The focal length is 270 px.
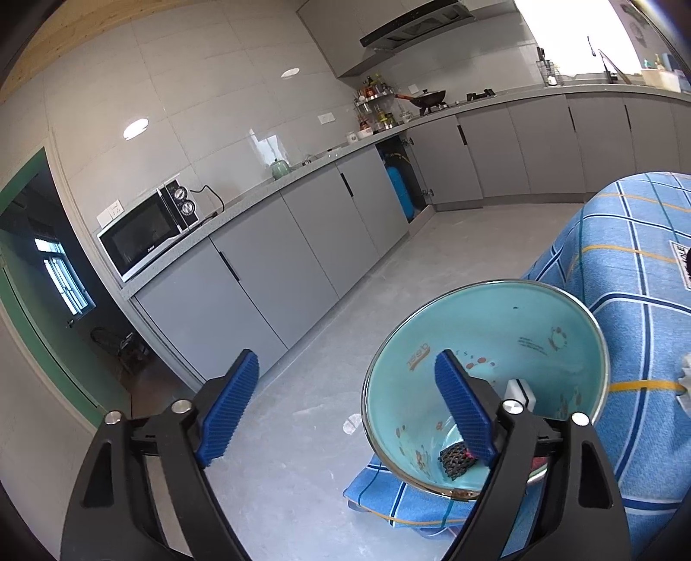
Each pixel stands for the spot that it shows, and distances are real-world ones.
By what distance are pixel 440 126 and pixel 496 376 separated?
5.964 ft

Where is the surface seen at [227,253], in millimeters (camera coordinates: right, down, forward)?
(-484, -122, 1015)

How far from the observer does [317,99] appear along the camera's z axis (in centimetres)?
186.4

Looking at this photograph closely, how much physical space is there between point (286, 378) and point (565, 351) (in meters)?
1.186

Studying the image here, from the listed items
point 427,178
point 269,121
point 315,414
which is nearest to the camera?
point 315,414

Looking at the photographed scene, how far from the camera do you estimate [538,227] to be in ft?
4.151

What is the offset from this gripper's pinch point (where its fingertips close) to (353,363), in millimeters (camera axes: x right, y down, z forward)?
(32, 306, 981)

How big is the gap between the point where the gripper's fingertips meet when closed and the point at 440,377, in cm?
4.8

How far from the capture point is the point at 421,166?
188.4 cm

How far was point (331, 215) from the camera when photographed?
135.6 centimetres

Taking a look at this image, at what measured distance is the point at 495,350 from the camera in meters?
0.299

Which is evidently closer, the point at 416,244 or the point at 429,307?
the point at 429,307

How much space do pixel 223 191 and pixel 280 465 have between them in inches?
60.03

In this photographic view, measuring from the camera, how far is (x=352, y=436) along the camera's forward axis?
80.6 centimetres

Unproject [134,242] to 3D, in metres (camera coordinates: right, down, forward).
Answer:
(-0.895, -0.175, 0.857)

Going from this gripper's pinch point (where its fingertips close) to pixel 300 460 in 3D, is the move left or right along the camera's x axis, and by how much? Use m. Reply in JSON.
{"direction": "left", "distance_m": 0.160}

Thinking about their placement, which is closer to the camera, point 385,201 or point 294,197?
point 294,197

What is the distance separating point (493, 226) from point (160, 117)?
2.247 metres

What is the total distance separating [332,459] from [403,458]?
2.312 feet

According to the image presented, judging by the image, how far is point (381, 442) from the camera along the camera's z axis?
174 millimetres

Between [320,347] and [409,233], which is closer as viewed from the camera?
[320,347]

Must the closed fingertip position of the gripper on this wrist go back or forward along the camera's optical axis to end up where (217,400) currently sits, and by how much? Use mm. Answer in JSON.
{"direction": "back", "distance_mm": 54}

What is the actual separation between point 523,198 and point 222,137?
209.5cm

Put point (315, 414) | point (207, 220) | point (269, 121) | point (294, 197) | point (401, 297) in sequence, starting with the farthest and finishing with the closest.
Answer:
point (269, 121) > point (401, 297) > point (294, 197) > point (207, 220) > point (315, 414)

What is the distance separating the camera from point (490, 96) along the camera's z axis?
1256mm

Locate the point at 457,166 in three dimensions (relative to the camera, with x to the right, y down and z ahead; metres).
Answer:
(0.816, -0.860, 1.698)

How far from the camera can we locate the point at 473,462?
0.261 m
